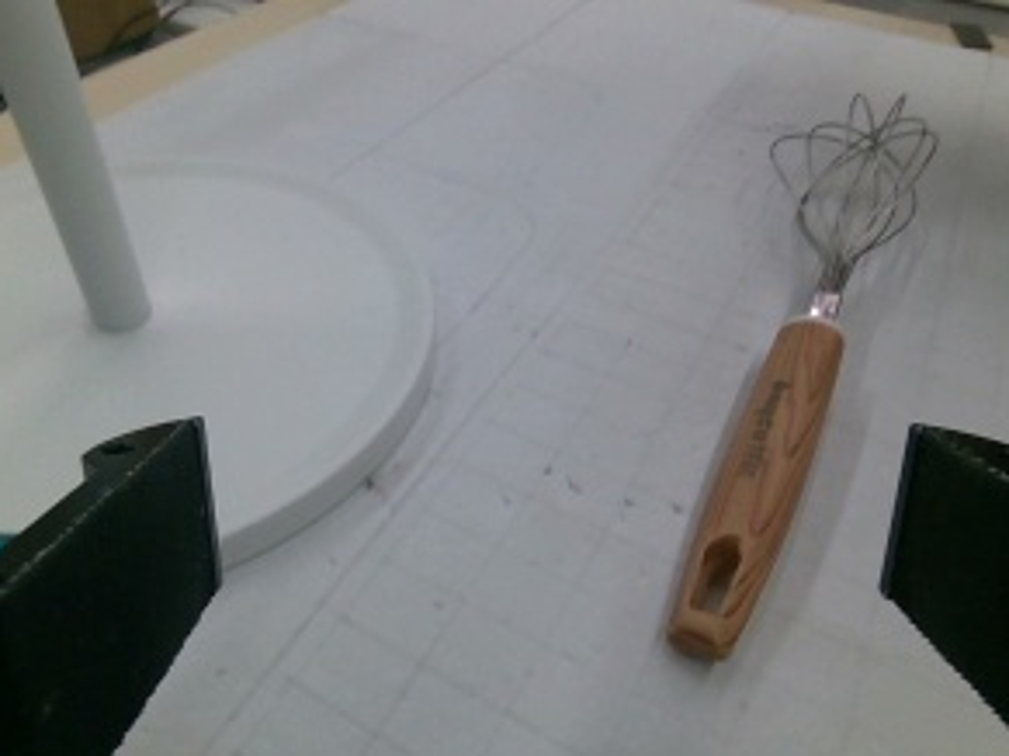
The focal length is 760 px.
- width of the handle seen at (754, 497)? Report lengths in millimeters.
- 21 mm
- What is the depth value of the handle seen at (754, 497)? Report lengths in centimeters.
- 20.0 cm
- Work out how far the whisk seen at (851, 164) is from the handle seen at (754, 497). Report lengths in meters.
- 0.258 m
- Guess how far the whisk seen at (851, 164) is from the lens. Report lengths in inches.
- 14.8 in
